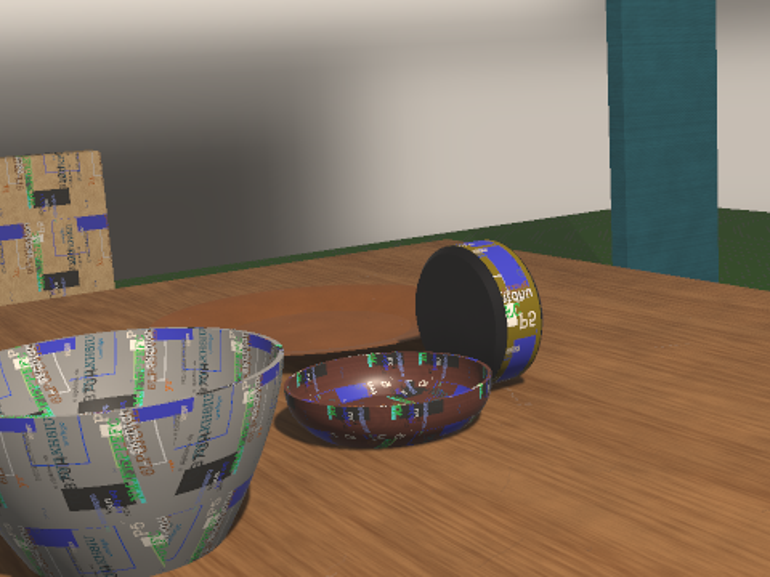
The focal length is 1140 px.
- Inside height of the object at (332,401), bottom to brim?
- Approx. 0.9 inches.
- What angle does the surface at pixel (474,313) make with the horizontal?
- Approx. 90 degrees.
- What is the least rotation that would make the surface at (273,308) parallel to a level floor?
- Approx. 15 degrees.
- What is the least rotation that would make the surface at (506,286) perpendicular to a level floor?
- Approx. 31 degrees.
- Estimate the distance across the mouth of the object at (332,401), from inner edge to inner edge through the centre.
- Approx. 4.2 inches.
